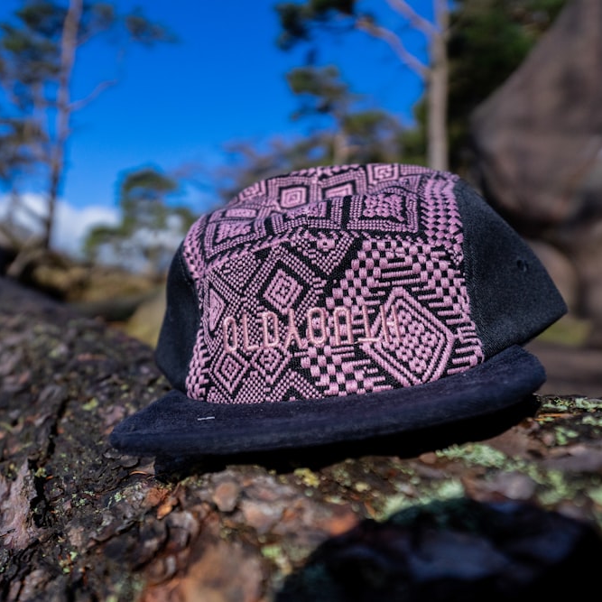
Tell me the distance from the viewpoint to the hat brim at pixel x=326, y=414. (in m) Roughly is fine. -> 0.25 m, roughly.
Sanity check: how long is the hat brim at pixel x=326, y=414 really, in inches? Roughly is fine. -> 7 in, roughly.
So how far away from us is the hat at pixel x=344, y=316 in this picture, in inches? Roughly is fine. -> The depth is 11 in.
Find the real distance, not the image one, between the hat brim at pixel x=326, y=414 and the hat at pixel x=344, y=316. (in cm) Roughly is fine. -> 5 cm
